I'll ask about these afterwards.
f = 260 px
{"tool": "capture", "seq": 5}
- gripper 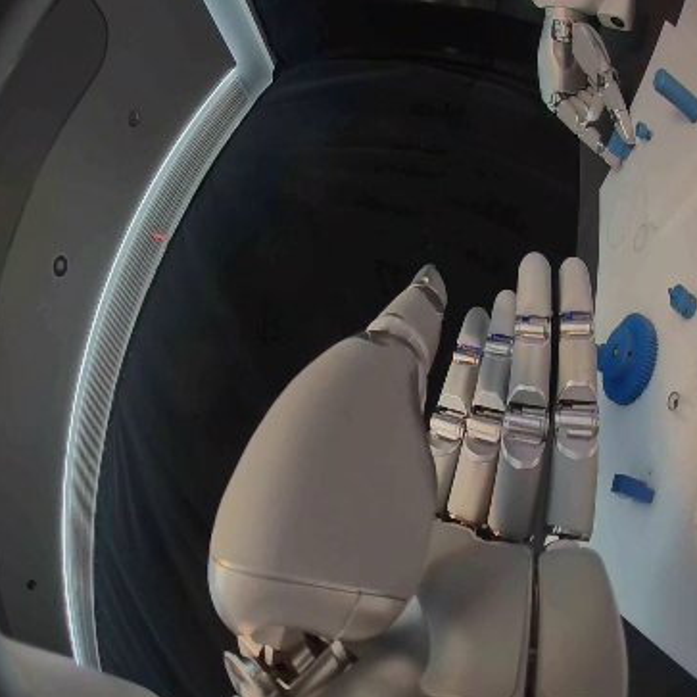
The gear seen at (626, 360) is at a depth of 124mm.
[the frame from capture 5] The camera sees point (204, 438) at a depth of 756mm.
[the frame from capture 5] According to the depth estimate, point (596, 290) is 216mm from the camera.
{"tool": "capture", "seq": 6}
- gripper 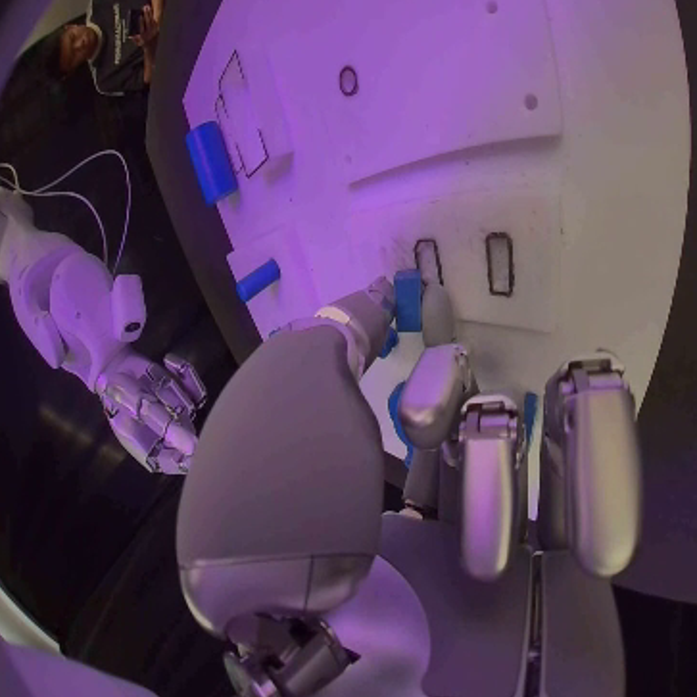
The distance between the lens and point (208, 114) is 211mm.
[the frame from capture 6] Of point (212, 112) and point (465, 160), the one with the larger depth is point (212, 112).
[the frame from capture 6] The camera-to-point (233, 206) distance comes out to 261mm.
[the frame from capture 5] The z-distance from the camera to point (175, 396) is 832mm.
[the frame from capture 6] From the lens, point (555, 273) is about 86mm away.
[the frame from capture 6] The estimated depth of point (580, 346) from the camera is 92mm.
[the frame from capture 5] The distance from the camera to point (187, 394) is 812mm.
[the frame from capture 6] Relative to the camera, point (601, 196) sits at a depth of 62mm.
